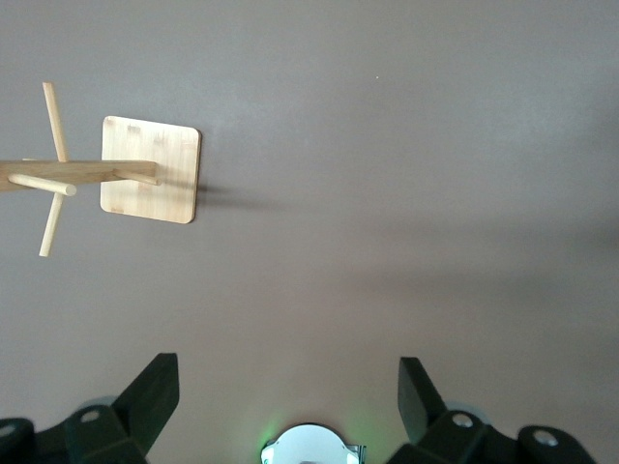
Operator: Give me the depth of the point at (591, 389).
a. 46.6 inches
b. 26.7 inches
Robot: b.
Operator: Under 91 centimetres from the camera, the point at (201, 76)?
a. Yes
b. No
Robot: a.
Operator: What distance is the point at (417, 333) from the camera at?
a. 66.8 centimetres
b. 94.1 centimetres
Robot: a.
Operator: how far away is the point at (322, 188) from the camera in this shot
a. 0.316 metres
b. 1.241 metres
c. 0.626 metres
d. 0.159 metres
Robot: c.
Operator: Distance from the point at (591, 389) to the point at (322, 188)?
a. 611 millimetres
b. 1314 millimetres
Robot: a.
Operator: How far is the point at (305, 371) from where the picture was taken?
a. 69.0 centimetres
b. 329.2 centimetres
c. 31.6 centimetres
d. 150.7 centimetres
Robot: a.
